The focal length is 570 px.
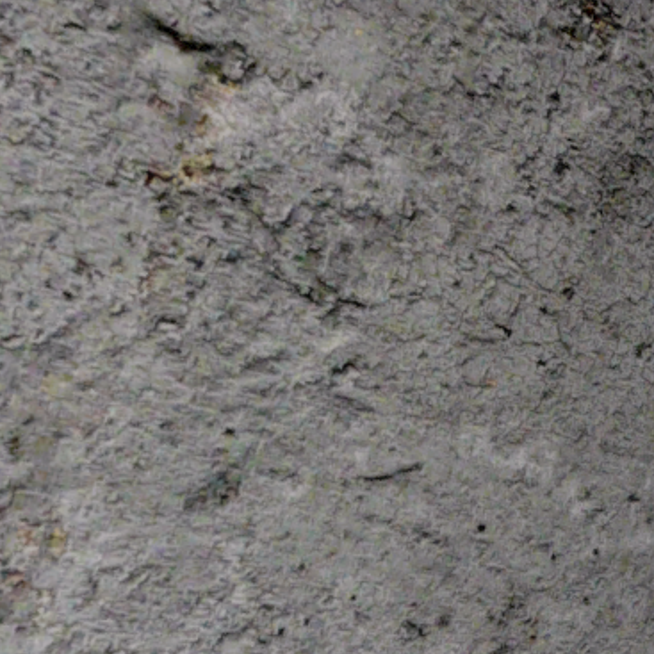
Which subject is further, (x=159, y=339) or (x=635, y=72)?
(x=635, y=72)

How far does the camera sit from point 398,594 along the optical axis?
1.16m

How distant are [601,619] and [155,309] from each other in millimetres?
1223

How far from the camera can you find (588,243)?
1.31 m

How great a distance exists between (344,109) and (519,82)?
1.36ft

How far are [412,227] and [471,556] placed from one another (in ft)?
2.43

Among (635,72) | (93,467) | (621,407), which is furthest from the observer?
(635,72)

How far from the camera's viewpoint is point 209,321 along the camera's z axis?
3.86 ft

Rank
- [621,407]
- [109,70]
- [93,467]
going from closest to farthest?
1. [93,467]
2. [109,70]
3. [621,407]

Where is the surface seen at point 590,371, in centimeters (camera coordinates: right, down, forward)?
(63, 11, 128)

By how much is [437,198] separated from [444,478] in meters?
0.61

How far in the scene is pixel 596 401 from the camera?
127 cm

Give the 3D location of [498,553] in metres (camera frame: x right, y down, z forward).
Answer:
(0.39, 0.52, 1.20)

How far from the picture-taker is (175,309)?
1.17 meters

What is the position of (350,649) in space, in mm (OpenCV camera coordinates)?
(47, 686, 1137)

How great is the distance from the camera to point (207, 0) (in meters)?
1.24

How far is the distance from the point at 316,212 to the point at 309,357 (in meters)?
0.29

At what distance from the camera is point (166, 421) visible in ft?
3.75

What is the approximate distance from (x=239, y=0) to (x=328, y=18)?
0.17 m

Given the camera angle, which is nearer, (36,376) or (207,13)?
(36,376)

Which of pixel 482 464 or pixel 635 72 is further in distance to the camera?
pixel 635 72

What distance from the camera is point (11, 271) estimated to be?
1.14 metres

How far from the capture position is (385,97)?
1275mm
